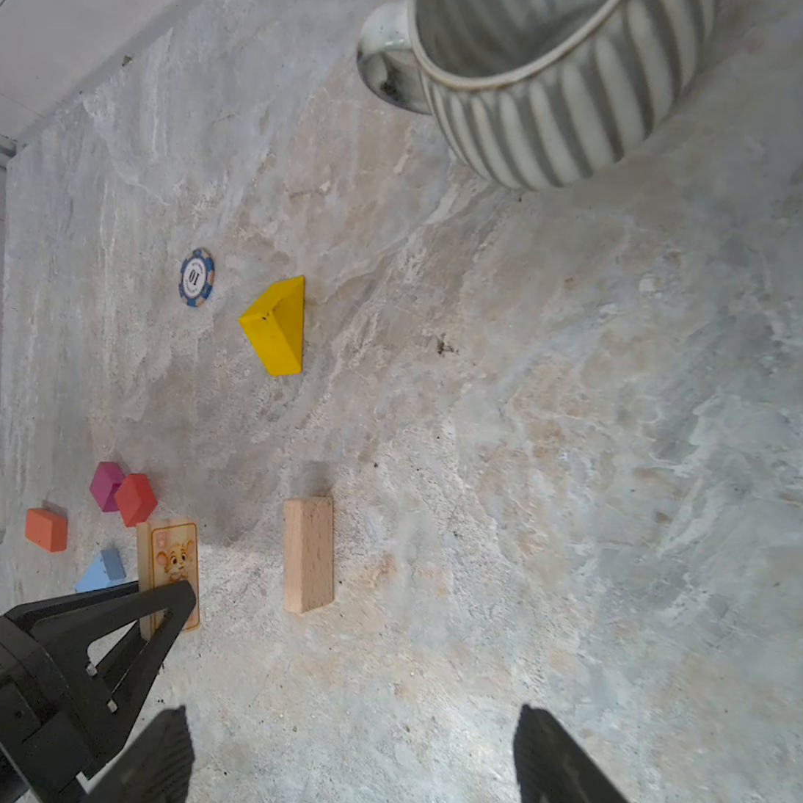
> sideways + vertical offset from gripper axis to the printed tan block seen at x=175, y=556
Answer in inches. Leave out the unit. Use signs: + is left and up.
3.7, -3.2
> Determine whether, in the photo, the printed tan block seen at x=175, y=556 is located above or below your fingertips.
above
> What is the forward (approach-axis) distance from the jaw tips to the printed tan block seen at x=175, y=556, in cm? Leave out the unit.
16.0
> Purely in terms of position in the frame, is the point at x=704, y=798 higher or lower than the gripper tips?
lower
